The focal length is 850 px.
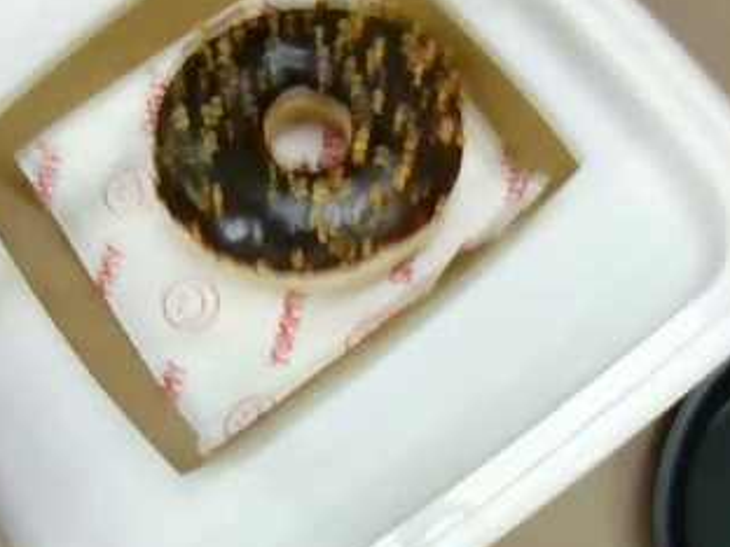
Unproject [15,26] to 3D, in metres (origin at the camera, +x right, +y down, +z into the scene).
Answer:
(-0.129, -0.097, 0.294)

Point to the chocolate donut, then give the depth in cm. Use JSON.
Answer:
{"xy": [310, 134], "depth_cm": 25.5}

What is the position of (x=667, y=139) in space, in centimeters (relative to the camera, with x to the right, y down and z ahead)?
(9.5, -4.3, 25.4)

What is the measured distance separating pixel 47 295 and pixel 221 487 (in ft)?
0.257

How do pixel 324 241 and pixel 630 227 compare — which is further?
pixel 630 227

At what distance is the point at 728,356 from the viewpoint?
0.232m

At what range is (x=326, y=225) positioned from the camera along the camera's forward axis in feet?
0.756

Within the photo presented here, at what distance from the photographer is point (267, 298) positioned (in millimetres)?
260

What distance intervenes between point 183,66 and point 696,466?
197 mm

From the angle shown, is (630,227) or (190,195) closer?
(190,195)

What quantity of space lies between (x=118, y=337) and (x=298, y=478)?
2.73 inches

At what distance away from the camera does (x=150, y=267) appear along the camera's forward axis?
264 mm

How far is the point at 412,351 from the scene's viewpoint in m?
0.255

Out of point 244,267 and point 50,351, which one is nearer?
point 244,267

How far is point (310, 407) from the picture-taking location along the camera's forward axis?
252mm

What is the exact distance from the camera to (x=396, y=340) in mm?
256

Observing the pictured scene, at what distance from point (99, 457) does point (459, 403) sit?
4.46 inches

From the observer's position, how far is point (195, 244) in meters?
0.239
